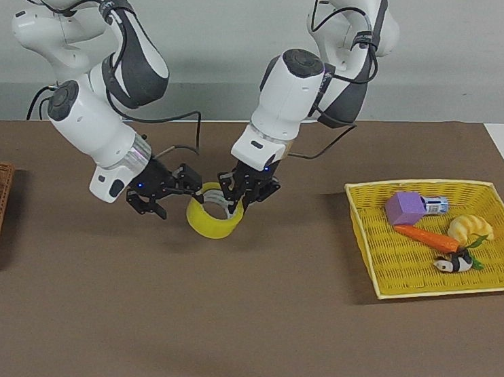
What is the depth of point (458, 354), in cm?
85.5
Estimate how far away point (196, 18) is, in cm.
166.0
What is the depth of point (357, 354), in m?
0.852
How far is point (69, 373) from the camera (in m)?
0.823
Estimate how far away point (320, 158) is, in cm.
116.8
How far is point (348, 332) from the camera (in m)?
0.878
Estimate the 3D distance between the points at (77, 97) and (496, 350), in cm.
95.4
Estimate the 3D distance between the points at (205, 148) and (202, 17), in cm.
74.6
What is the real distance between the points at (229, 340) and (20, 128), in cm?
84.3
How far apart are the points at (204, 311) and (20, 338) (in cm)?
38.6
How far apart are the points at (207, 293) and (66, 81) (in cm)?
53.0
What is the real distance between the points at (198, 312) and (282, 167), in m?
0.474
